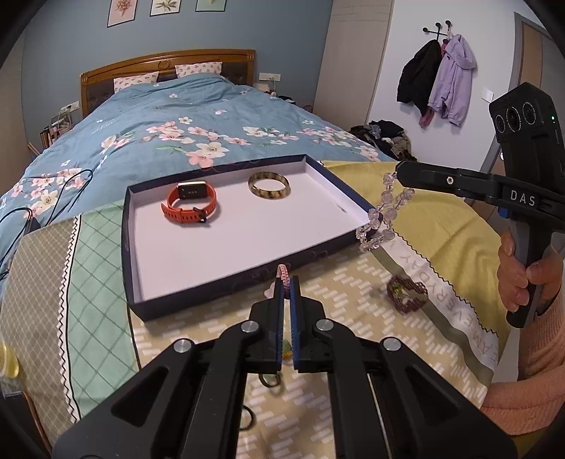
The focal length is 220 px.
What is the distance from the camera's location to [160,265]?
0.636 feet

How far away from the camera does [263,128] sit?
856 mm

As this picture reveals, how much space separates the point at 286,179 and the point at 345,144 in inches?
24.37

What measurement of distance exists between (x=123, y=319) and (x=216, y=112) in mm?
1088

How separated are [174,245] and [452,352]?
328 mm

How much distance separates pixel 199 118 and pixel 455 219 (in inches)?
38.35

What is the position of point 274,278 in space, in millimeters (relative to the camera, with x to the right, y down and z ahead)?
(-11, 49, 208)

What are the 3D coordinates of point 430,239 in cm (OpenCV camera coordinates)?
(23.2, 1.9, 29.1)

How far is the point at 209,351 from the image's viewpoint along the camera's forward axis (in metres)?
0.069

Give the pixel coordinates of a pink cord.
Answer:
[283, 277]

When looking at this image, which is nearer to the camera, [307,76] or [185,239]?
[185,239]

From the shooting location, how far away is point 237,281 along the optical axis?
177 mm

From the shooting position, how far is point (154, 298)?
0.446 ft

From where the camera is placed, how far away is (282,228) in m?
0.261

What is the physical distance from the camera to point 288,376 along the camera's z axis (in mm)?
139

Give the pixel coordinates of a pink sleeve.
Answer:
(526, 388)

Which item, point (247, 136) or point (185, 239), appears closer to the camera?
point (185, 239)

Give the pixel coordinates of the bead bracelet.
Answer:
(383, 215)

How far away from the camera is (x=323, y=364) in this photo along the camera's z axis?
0.065 m

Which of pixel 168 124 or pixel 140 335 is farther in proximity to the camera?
pixel 168 124
